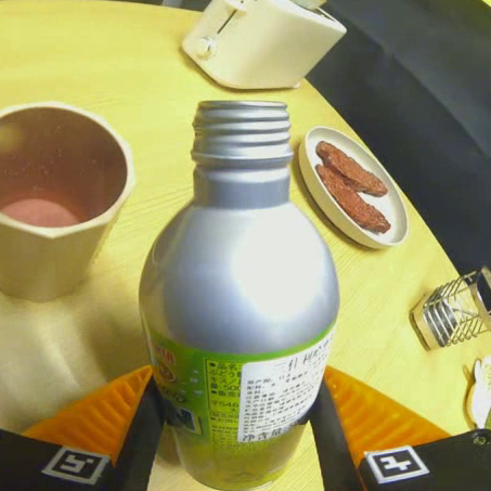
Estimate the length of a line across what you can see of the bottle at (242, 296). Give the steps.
Actual size ≈ 5.6 cm
Endpoints: (139, 296), (338, 296)
Apparent size = 338 - 139 = 199 px
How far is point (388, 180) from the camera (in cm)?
49.4
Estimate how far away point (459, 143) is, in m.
0.560
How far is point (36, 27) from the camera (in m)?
0.387
